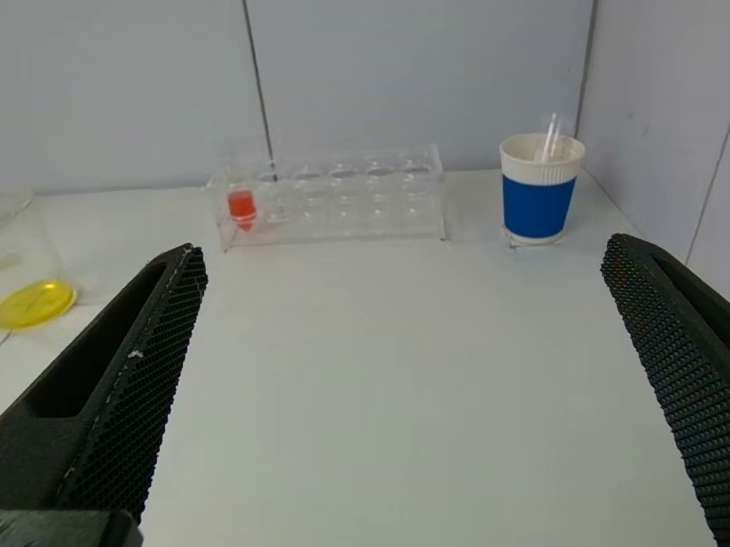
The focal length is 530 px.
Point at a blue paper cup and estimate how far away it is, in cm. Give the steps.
Position in the image: (539, 184)
Opposite edges: (541, 134), (547, 243)
Span in the image = √((547 − 541)² + (243 − 134)²) = 109 px
Real span ≈ 10.8 cm
Depth = focal length × real span ÷ span in the image = 530 × 10.8 ÷ 109 = 52.5 cm
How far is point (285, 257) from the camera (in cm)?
54.2
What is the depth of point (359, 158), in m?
0.697
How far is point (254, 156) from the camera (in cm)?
70.3
